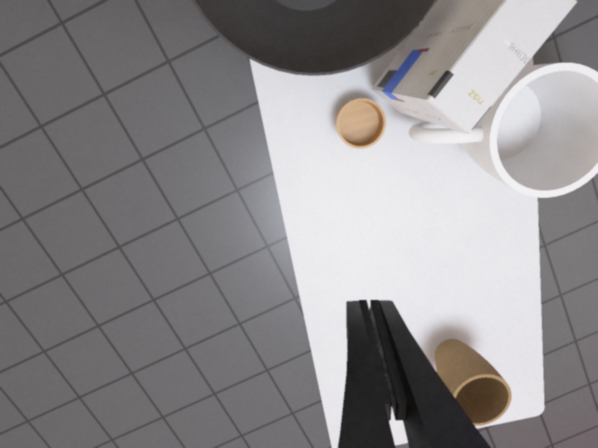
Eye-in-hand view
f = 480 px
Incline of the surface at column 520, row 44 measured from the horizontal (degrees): 0
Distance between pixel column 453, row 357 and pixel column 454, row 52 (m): 0.25
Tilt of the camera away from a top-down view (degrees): 18
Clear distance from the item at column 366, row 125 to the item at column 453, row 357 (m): 0.19
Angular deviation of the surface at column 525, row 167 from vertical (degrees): 8
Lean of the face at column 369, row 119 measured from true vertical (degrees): 90
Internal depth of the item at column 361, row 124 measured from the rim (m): 0.01
